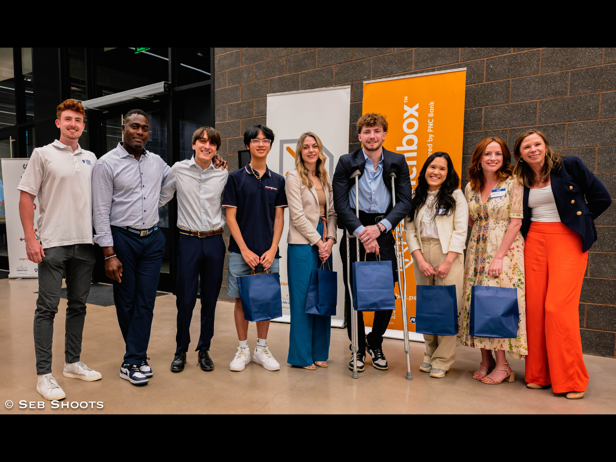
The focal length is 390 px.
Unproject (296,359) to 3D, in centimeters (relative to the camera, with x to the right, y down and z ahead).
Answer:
(-8, 91, 276)

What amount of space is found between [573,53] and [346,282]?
2.57 metres

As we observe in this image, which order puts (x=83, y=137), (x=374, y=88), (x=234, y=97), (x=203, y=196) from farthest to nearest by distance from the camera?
1. (x=83, y=137)
2. (x=234, y=97)
3. (x=374, y=88)
4. (x=203, y=196)

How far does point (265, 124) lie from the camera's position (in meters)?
4.55

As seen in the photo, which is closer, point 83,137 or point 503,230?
point 503,230

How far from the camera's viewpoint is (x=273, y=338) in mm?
3600

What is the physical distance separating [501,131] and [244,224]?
2.37 meters

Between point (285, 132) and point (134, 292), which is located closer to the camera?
point (134, 292)

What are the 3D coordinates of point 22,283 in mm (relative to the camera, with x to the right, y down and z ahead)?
(-4537, 828, 6195)

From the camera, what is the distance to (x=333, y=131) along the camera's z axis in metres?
3.89

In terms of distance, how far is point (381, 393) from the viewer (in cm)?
235

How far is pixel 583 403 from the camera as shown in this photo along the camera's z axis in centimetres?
227

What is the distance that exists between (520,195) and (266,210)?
1.66 m

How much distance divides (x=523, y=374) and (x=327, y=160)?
246cm

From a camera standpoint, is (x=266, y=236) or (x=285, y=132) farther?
(x=285, y=132)

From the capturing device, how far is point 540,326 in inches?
96.5

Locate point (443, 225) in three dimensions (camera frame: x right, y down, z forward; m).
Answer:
(0.91, -0.04, 2.62)

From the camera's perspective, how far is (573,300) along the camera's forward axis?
7.76 ft

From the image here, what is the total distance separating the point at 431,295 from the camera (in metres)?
2.55

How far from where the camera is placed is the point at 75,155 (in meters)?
2.38

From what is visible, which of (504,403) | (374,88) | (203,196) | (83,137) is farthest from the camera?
(83,137)

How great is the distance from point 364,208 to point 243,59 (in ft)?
9.91

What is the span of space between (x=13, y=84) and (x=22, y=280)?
4.05 metres
